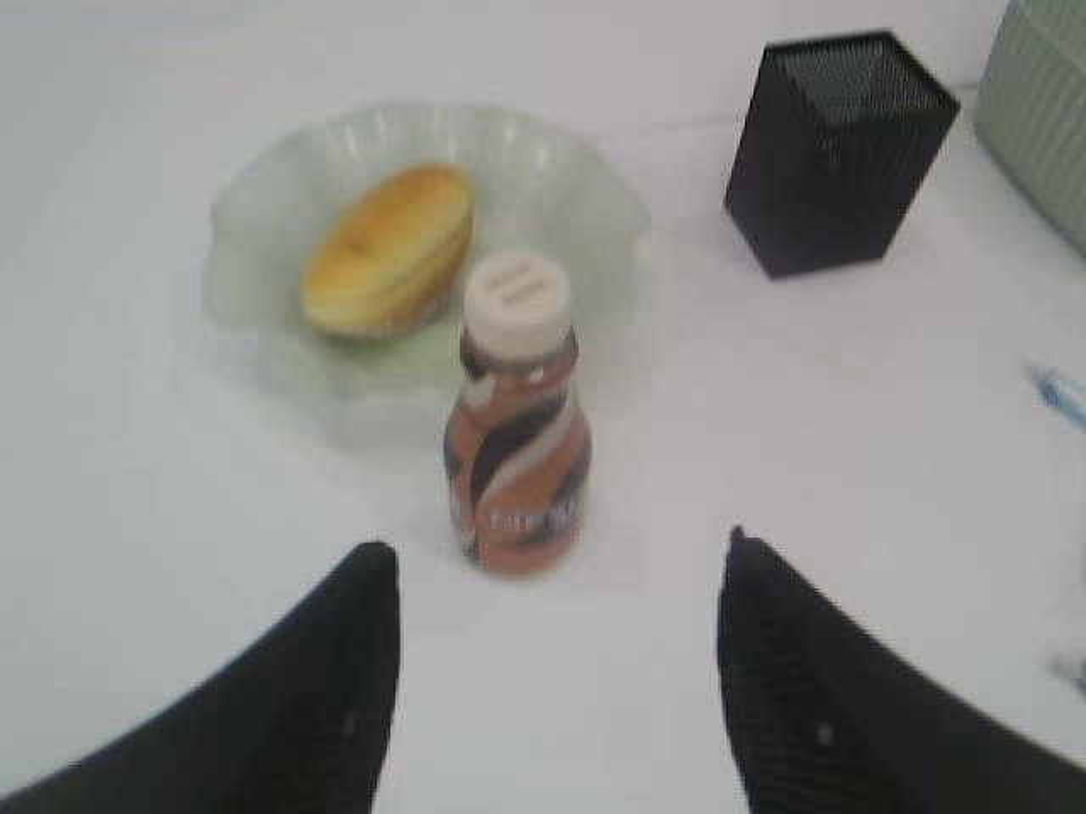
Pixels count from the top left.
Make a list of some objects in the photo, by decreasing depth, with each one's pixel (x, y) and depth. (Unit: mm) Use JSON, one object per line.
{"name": "green basket", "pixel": [1032, 102], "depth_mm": 494}
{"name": "green bowl", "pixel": [542, 185], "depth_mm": 474}
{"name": "black mesh pen holder", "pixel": [842, 136], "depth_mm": 397}
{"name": "yellow bread roll", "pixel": [391, 260], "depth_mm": 393}
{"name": "brown bottle", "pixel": [518, 450], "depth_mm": 281}

